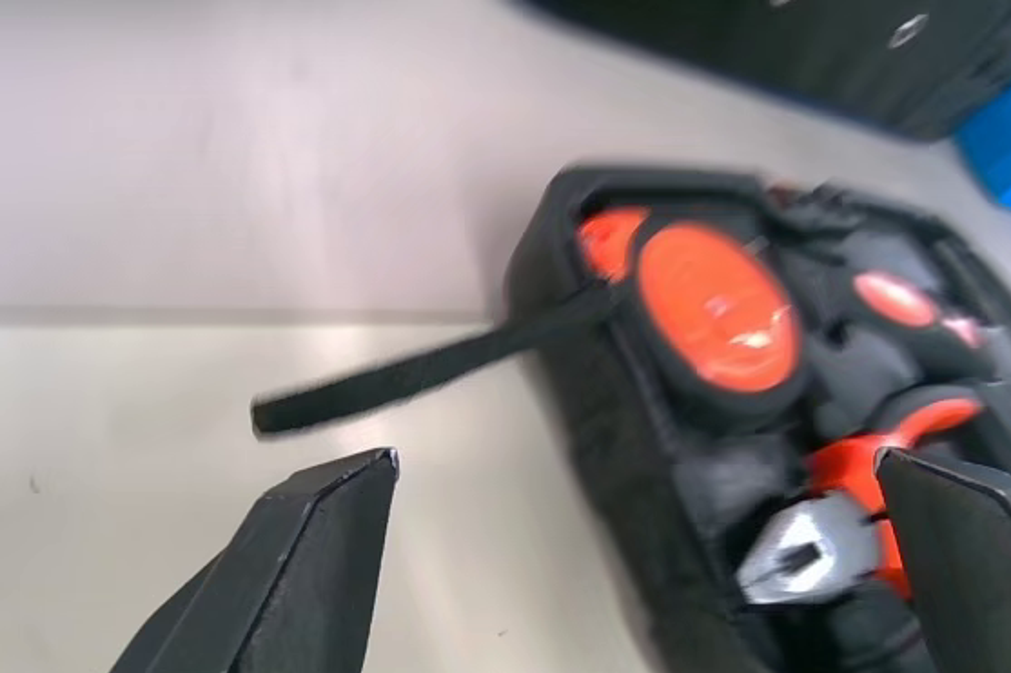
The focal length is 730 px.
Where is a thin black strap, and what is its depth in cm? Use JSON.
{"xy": [427, 369], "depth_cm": 13.1}
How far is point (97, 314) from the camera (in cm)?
12.4
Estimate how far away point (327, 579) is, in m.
0.077
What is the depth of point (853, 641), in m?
0.152
